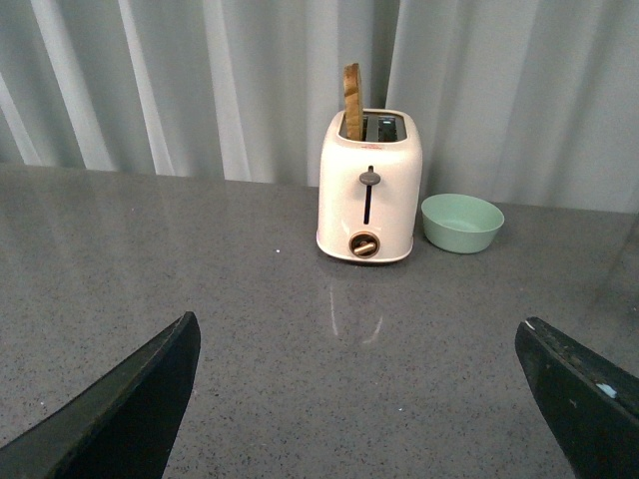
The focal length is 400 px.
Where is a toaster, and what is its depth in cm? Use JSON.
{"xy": [369, 177], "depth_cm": 45.2}
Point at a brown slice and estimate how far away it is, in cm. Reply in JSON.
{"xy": [351, 70], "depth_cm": 50.5}
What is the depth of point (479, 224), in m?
0.628
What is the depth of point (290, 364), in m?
0.399
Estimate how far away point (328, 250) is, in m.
0.541
